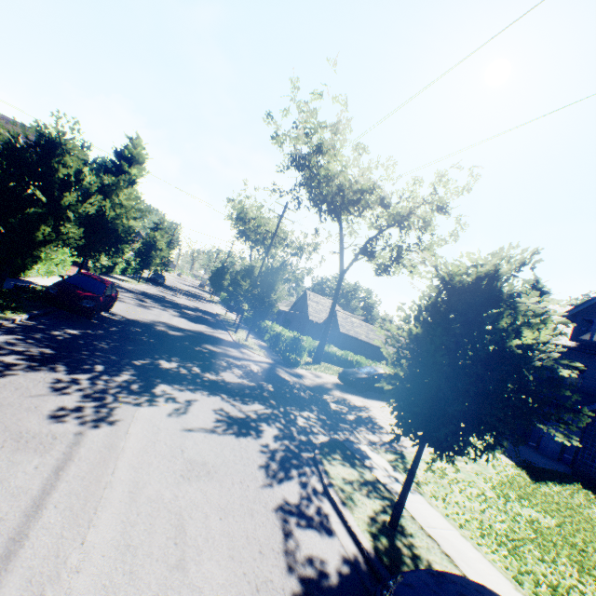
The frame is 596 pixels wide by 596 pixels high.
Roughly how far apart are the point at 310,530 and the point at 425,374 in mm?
3585

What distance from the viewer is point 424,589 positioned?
3629 millimetres

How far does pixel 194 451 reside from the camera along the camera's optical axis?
6.37 meters

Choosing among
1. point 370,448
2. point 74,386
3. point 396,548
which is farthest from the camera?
point 370,448

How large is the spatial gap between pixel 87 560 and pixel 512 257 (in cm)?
815

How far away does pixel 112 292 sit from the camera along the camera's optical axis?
49.0 ft

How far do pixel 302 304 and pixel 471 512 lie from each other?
41919 millimetres

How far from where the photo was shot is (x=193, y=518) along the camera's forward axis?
462 centimetres

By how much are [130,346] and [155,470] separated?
7430mm

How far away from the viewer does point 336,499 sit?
21.2 ft

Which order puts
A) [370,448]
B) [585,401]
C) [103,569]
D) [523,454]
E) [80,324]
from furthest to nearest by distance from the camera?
[585,401], [523,454], [80,324], [370,448], [103,569]

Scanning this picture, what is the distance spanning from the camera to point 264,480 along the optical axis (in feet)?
20.7

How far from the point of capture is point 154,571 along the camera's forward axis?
361cm

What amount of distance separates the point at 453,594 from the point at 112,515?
452 centimetres

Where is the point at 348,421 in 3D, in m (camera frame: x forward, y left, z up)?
(12.88, -2.19, -5.33)

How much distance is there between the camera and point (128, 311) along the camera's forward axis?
17.9 m

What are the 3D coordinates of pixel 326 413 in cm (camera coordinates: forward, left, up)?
(1277, -122, -493)

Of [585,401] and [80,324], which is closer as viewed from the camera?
[80,324]

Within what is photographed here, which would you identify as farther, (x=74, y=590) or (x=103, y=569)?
(x=103, y=569)

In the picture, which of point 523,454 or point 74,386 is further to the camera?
point 523,454

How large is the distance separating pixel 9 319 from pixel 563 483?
21.7 metres

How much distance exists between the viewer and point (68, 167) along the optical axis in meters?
10.5

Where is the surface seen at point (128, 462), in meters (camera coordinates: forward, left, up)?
(5.27, 3.00, -2.90)
